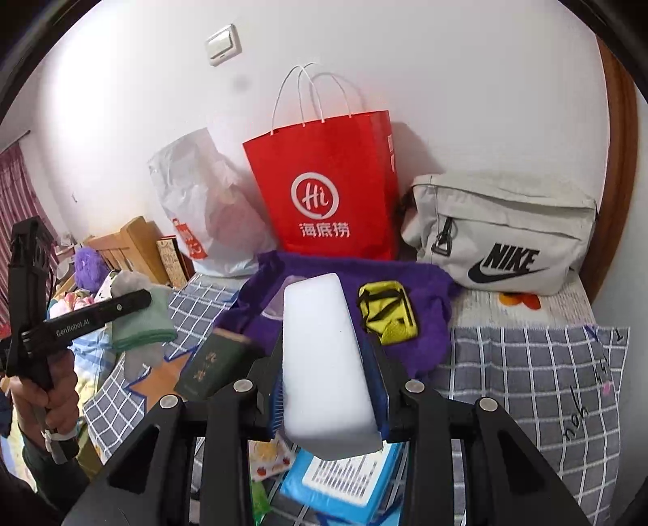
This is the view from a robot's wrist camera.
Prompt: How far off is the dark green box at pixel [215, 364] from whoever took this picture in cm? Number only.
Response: 28.8

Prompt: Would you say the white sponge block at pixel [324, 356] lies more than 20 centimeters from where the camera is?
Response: no

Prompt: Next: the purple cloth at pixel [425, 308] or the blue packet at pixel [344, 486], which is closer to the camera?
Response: blue packet

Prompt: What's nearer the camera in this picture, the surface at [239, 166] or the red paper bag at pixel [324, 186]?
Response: red paper bag at pixel [324, 186]

